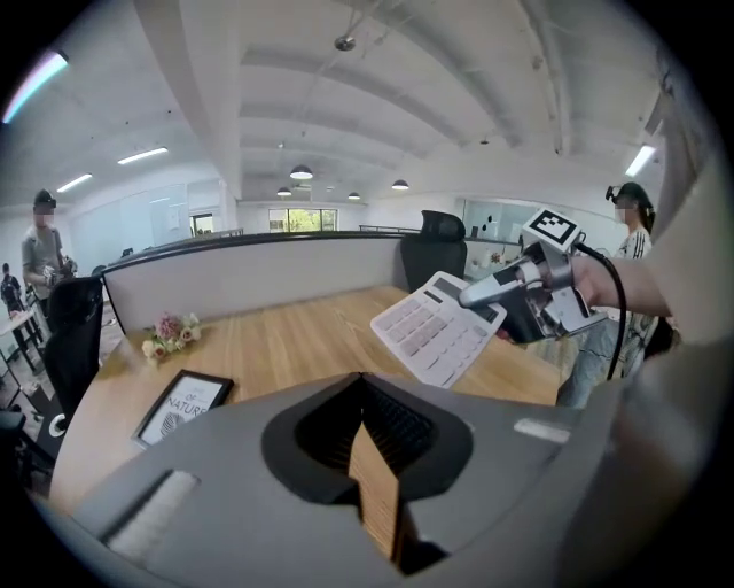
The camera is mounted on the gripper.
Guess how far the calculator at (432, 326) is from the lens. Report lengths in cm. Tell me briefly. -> Measured from the camera, the calculator at (432, 326) is 19.7 cm away.
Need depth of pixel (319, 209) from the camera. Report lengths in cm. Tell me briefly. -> Measured from the camera, pixel (319, 209) is 572.5 cm away.
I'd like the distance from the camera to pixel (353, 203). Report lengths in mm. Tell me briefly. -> Pixel (353, 203) appears at a camera distance of 6243 mm.
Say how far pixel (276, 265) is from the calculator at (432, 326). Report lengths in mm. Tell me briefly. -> The Euclidean distance from pixel (276, 265) to the calculator at (432, 326) measures 596 mm.
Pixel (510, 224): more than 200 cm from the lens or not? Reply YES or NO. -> YES
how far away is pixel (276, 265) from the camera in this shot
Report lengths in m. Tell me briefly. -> The depth of pixel (276, 265) is 0.606 m.
